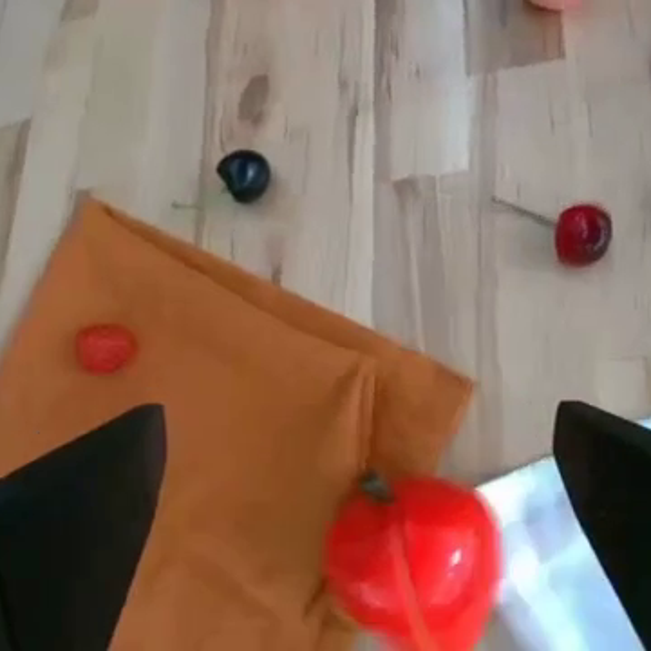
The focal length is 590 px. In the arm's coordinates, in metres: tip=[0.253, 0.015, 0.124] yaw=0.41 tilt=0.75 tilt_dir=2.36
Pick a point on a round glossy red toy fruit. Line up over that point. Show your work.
Round glossy red toy fruit: at (415, 541)
Going straight down, the gripper lands at: (451, 478)
Offset right in the picture ≈ -0.007 m
Offset up in the picture ≈ -0.022 m
Picture right, in the arm's axes = (cos(yaw), sin(yaw)) = (cos(0.41), sin(0.41)) = (0.917, 0.399)
Picture up, in the arm's axes = (-sin(yaw), cos(yaw)) = (-0.399, 0.917)
Move = offset right · picture right + offset up · picture up = -0.007 · (0.917, 0.399) + (-0.022) · (-0.399, 0.917) = (0.002, -0.023) m
Goal = tip + move = (0.253, 0.015) + (0.002, -0.023) = (0.255, -0.008) m
Length of the move = √(0.002² + (-0.023)²) = 0.023 m
Lined up already (within 0.02 m)? 0.023 ≥ 0.02, so no
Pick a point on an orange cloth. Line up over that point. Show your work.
Orange cloth: at (302, 400)
Going straight down, the gripper lands at: (451, 478)
Offset right in the picture ≈ -0.060 m
Offset up in the picture ≈ 0.034 m
Picture right, in the arm's axes = (cos(yaw), sin(yaw)) = (cos(0.41), sin(0.41)) = (0.917, 0.399)
Picture up, in the arm's axes = (-sin(yaw), cos(yaw)) = (-0.399, 0.917)
Move = offset right · picture right + offset up · picture up = -0.060 · (0.917, 0.399) + 0.034 · (-0.399, 0.917) = (-0.069, 0.007) m
Goal = tip + move = (0.253, 0.015) + (-0.069, 0.007) = (0.184, 0.022) m
Length of the move = √((-0.069)² + 0.007²) = 0.069 m
Lined up already (within 0.02 m)? 0.069 ≥ 0.02, so no
